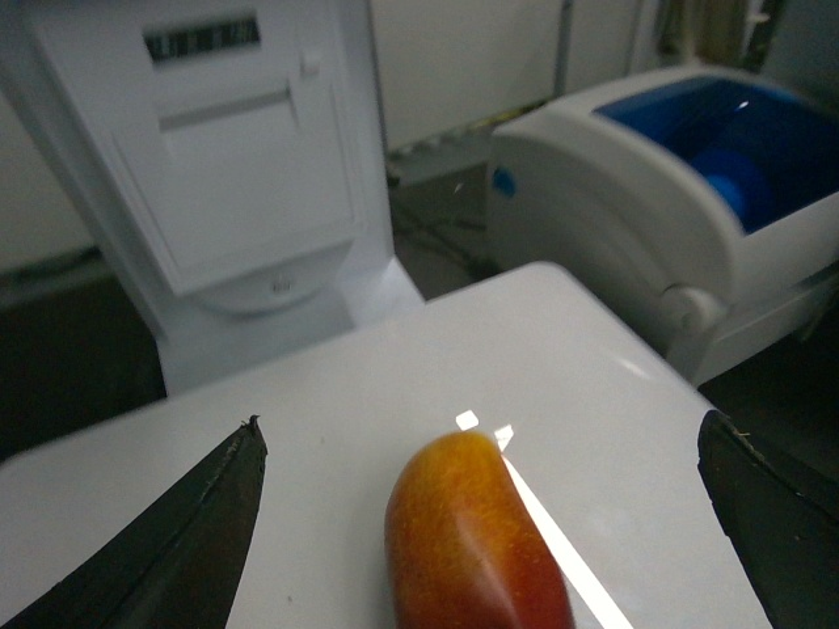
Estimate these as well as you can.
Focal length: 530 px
I want to know the distance between the gripper fingertips and the mango. [cm]
8.9
